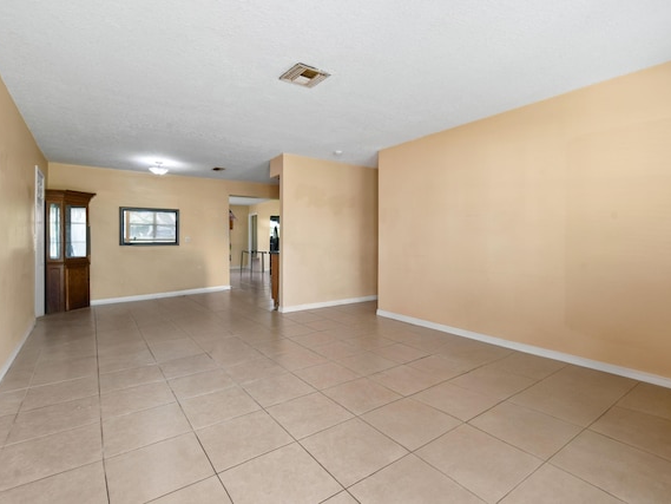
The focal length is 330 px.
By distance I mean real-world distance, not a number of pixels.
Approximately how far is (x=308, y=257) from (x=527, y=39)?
417cm

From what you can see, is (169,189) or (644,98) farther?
(169,189)

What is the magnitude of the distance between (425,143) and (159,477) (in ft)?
14.9

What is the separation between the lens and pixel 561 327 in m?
3.40

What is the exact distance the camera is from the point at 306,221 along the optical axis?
5.74 meters

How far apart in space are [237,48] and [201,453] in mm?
2722

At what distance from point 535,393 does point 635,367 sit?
1.05 meters

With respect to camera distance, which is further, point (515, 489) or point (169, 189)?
point (169, 189)

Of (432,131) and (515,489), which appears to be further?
(432,131)

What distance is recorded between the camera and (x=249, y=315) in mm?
5311

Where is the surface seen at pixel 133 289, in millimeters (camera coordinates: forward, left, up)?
(6684, 4126, -768)

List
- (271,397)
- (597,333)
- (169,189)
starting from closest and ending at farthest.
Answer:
(271,397)
(597,333)
(169,189)

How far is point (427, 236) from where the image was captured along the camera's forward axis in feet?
15.3

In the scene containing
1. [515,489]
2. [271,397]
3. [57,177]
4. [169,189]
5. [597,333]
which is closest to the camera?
[515,489]

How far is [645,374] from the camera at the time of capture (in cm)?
293

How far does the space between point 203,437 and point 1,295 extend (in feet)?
7.97

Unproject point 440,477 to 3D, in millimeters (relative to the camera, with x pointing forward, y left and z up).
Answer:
(1750, -544, -1172)

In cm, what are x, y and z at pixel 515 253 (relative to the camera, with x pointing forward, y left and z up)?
(375, -200, -1)

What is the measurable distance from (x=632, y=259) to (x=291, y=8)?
339 cm

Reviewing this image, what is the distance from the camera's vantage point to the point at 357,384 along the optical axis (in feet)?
9.36

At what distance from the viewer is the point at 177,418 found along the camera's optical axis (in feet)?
7.46

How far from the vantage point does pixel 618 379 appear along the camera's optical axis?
9.75ft

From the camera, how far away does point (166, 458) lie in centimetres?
185
